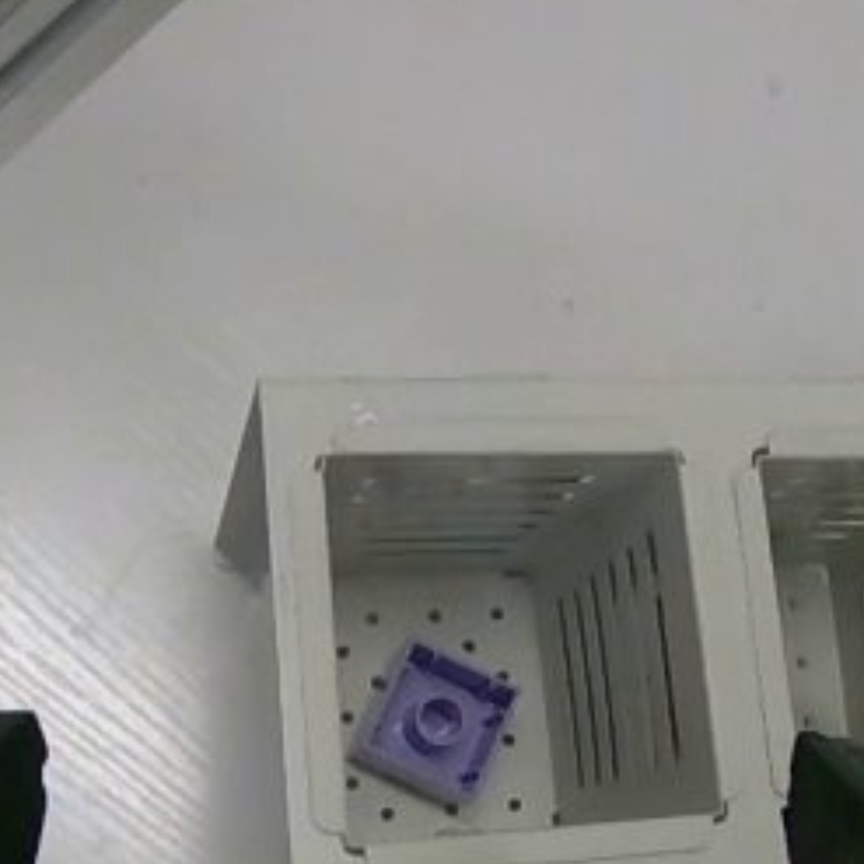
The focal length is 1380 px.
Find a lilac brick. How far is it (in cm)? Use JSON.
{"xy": [435, 729], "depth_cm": 35.6}
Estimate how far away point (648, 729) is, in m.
0.302
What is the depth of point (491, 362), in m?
0.418
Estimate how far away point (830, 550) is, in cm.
37.8
